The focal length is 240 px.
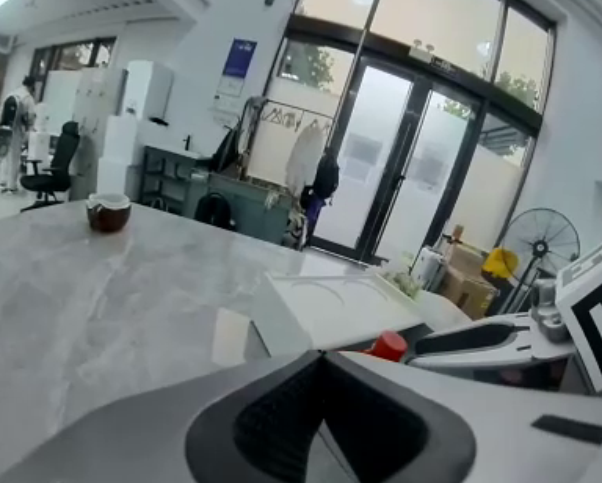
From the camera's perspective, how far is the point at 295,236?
2.524 meters

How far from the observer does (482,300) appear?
2.055 m

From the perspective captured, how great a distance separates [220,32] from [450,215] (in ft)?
11.897

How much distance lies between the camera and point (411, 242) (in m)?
2.866

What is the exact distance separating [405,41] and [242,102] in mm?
2103

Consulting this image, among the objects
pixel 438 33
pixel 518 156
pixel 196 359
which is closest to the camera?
pixel 196 359

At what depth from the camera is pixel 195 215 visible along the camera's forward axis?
2.151 meters

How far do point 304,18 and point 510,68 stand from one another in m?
2.783

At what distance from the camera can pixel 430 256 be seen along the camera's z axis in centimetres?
229.3

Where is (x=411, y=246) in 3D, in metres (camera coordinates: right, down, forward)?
(1.433, 0.075, 2.884)

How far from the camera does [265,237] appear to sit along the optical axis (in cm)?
235.0

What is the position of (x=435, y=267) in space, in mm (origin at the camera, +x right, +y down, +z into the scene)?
(1417, 282, 2281)

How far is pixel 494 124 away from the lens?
2301 millimetres

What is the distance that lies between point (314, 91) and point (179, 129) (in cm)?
168.4

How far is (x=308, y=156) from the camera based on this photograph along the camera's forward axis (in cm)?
241.0

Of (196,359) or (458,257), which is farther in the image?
(458,257)

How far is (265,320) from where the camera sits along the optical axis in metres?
0.309

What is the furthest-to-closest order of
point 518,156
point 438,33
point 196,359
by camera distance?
point 518,156 → point 438,33 → point 196,359

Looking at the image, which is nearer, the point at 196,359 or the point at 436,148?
the point at 196,359

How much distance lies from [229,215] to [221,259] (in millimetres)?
1753

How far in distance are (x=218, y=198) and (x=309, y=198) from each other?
36.23 inches

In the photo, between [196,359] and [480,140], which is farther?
[480,140]

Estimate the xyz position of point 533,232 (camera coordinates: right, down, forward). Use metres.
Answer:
(2.842, -0.095, 2.143)
